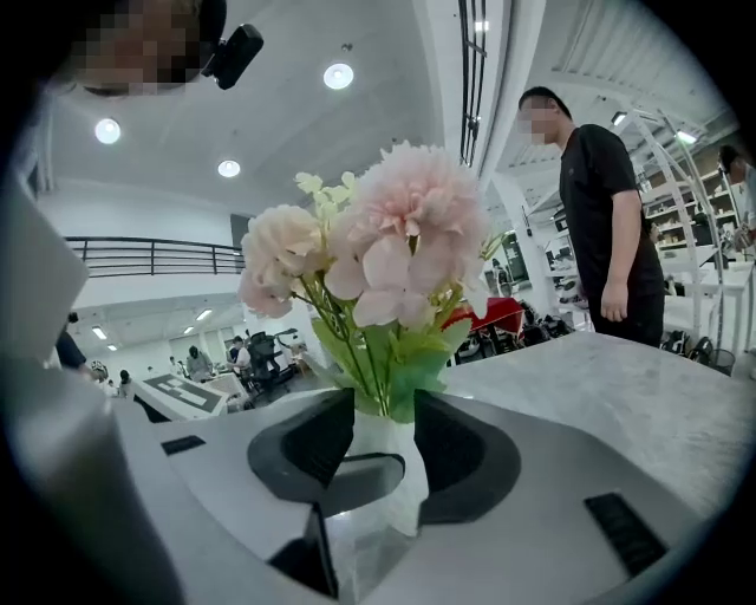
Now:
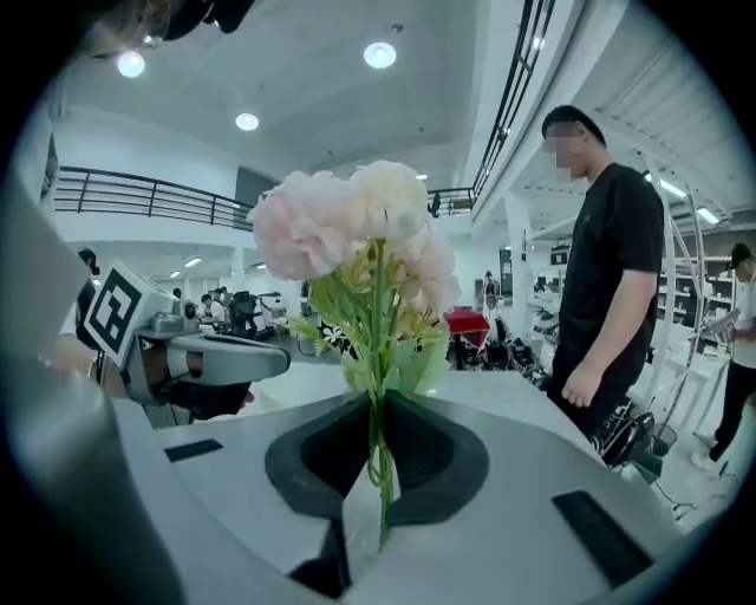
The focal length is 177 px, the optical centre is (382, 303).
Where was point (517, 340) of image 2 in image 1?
[548, 318]
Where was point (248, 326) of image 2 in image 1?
[270, 367]
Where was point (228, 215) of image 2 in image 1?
[230, 262]
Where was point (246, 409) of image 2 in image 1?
hidden
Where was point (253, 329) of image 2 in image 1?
[276, 369]
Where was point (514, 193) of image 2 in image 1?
[501, 173]
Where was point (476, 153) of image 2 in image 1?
[452, 148]
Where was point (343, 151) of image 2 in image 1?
[326, 181]
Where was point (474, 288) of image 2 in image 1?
[486, 282]
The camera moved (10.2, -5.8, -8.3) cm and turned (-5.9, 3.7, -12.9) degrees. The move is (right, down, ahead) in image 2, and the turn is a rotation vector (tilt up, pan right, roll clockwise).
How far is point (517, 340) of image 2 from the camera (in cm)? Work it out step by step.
Match in image 1: (548, 318)
Lens distortion: too large to triangulate
Depth ~ 203.1 cm
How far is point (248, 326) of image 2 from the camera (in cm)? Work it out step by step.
Match in image 1: (270, 367)
Lens distortion: too large to triangulate
Depth ~ 277.4 cm
